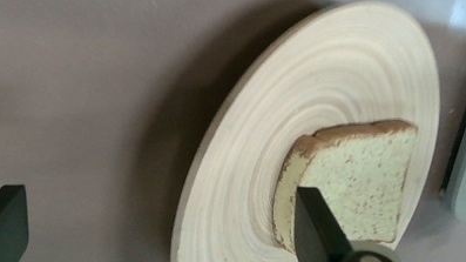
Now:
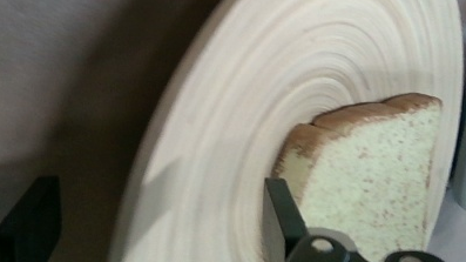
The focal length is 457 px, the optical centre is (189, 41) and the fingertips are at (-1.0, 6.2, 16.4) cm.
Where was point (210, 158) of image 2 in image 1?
[240, 152]
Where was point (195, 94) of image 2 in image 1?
[234, 114]
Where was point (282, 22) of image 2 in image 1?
[294, 70]
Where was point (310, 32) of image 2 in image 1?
[315, 74]
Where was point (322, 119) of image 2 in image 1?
[321, 132]
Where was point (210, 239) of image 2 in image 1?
[236, 202]
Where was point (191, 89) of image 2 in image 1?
[232, 112]
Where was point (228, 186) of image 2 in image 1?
[250, 171]
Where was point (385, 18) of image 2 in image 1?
[375, 66]
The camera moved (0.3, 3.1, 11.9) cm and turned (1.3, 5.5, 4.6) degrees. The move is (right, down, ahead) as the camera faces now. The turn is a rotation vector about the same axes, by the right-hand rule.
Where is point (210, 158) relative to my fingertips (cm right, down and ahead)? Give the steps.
Same point in image 1: (240, 152)
Lens distortion: small
With the camera's turn undone = (240, 152) rotated by (-1.3, -5.5, -4.6) degrees = (205, 160)
Disparity in x = 205 - 210 = -5 px, too small to triangulate
Estimated depth ≈ 18.5 cm
Right of the camera = (x - centre x) · depth / focal length = (210 - 189) · 18.5 / 457 = 0.9 cm
Down from the camera = (y - centre y) · depth / focal length = (158 - 41) · 18.5 / 457 = 4.7 cm
Offset = (right, down, depth) - fingertips = (0.9, 4.7, 18.5) - (-1.0, 6.2, 16.4) = (1.9, -1.5, 2.1) cm
Is that point where the fingertips would close? no
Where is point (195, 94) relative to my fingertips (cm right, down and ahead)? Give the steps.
Same point in image 1: (234, 114)
Lens distortion: small
With the camera's turn undone = (234, 114) rotated by (-1.3, -5.5, -4.6) degrees = (196, 122)
Disparity in y = 122 - 94 = 28 px
Pixels from centre = 122 - 41 = 81 px
Depth = (focal length · move down - pixels from centre · move ahead) / disparity = (457 · 3.1 - 81 · 11.9) / 28 = (1416.7 - 963.9) / 28 = 452.8 / 28 = 16.2 cm
Right of the camera = (x - centre x) · depth / focal length = (195 - 189) · 16.2 / 457 = 0.2 cm
Down from the camera = (y - centre y) · depth / focal length = (94 - 41) · 16.2 / 457 = 1.9 cm
Offset = (right, down, depth) - fingertips = (0.2, 1.9, 16.2) - (-1.0, 6.2, 16.4) = (1.2, -4.3, -0.2) cm
Is that point where the fingertips would close? no
